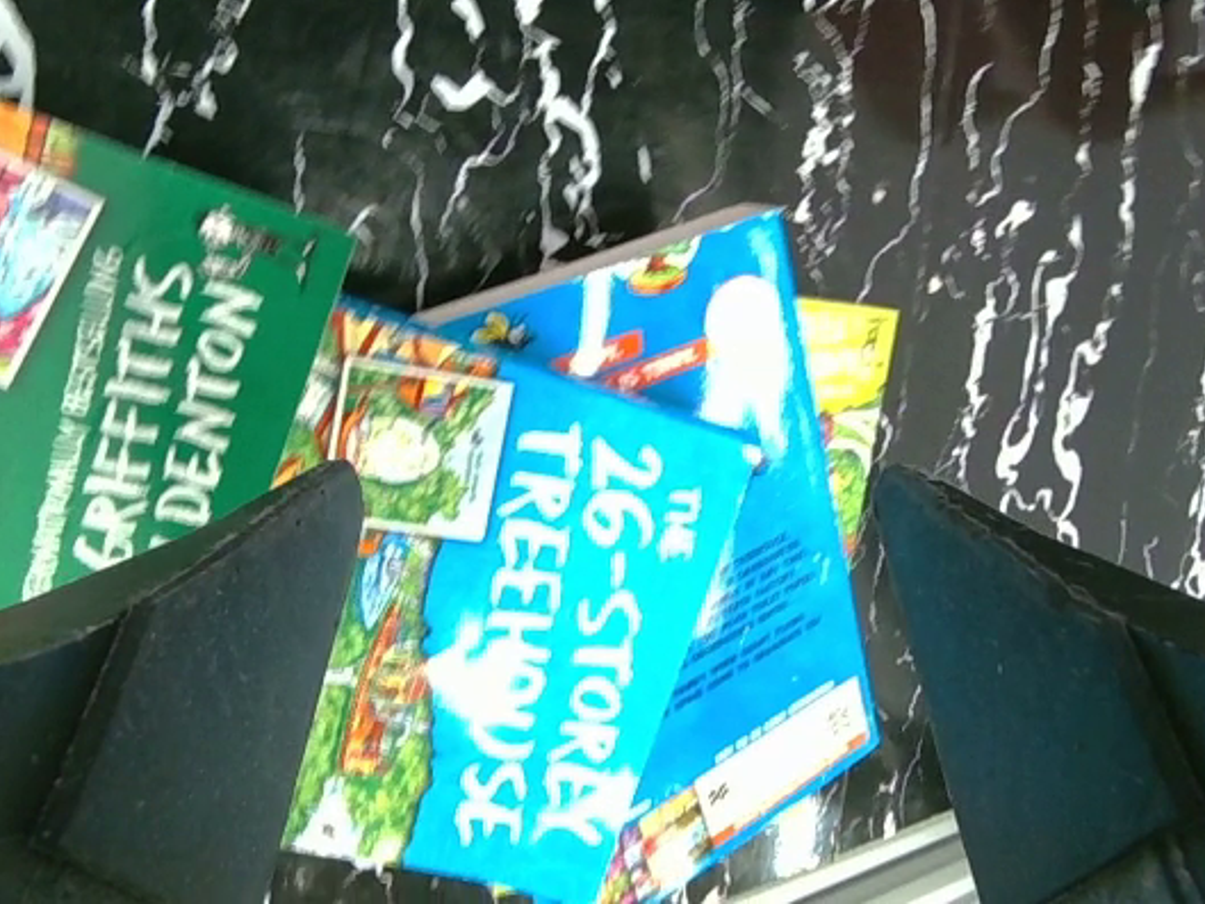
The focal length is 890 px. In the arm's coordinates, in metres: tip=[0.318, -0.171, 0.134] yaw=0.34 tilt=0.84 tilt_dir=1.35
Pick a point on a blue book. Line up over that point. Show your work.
Blue book: at (682, 317)
Going straight down, the gripper lands at: (479, 402)
Gap right in the picture ≈ 0.063 m
Gap up in the picture ≈ 0.015 m
Picture right, in the arm's axes = (cos(yaw), sin(yaw)) = (cos(0.34), sin(0.34)) = (0.943, 0.333)
Picture up, in the arm's axes = (-sin(yaw), cos(yaw)) = (-0.333, 0.943)
Move = gap right · picture right + gap up · picture up = 0.063 · (0.943, 0.333) + 0.015 · (-0.333, 0.943) = (0.054, 0.035) m
New position = tip + move = (0.318, -0.171) + (0.054, 0.035) = (0.372, -0.136) m
Distance to move = √(0.054² + 0.035²) = 0.064 m
Lined up before the move (within 0.02 m)? 0.064 ≥ 0.02, so no
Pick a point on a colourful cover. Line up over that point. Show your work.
Colourful cover: at (115, 310)
Going straight down, the gripper lands at: (479, 402)
Gap right in the picture ≈ -0.072 m
Gap up in the picture ≈ 0.025 m
Picture right, in the arm's axes = (cos(yaw), sin(yaw)) = (cos(0.34), sin(0.34)) = (0.943, 0.333)
Picture up, in the arm's axes = (-sin(yaw), cos(yaw)) = (-0.333, 0.943)
Move = gap right · picture right + gap up · picture up = -0.072 · (0.943, 0.333) + 0.025 · (-0.333, 0.943) = (-0.076, 0.000) m
New position = tip + move = (0.318, -0.171) + (-0.076, 0.000) = (0.242, -0.171) m
Distance to move = √((-0.076)² + 0.000²) = 0.076 m
Lined up before the move (within 0.02 m)? 0.076 ≥ 0.02, so no
